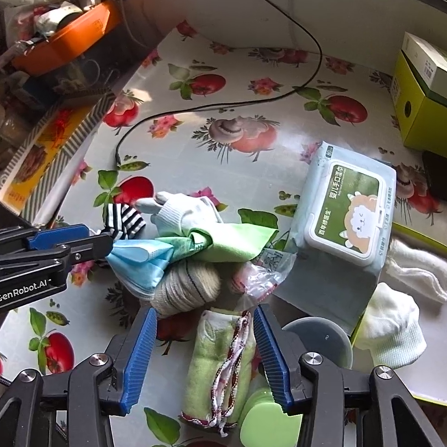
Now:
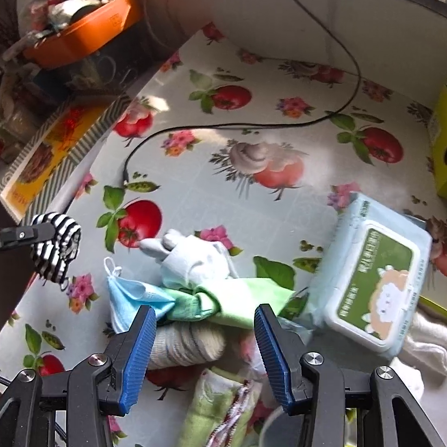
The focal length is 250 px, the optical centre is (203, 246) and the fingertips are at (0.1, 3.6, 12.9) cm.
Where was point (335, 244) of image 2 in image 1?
[307, 183]
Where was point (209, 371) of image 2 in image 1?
[209, 311]
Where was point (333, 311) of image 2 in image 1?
[312, 231]
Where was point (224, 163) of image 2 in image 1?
[204, 137]
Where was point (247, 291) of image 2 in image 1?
[234, 232]
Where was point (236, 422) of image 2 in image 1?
[240, 357]
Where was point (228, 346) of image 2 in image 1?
[223, 284]
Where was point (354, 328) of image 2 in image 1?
[333, 243]
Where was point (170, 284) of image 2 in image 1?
[166, 233]
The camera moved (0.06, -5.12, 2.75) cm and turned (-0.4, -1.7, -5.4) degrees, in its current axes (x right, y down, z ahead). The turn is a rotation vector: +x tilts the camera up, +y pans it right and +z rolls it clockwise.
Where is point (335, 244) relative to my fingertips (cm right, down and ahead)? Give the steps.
In image 1: (307, 183)
Lens distortion: too large to triangulate
Depth by eye ≈ 19.3 cm
Right of the camera ≈ 11.3 cm
Down from the camera ≈ -0.1 cm
From the fingertips = (right, down, depth) - fingertips = (11.3, -0.1, 19.3) - (0.1, 3.6, 12.9) = (11.2, -3.7, 6.4) cm
Between the fingers? no
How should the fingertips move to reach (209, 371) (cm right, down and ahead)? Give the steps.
In image 1: (209, 311)
Lens distortion: too large to triangulate
Depth by eye ≈ 20.2 cm
Right of the camera ≈ 0.6 cm
Down from the camera ≈ 11.1 cm
From the fingertips = (right, down, depth) - fingertips = (0.6, 11.1, 20.2) - (0.1, 3.6, 12.9) = (0.5, 7.5, 7.3) cm
Between the fingers? no
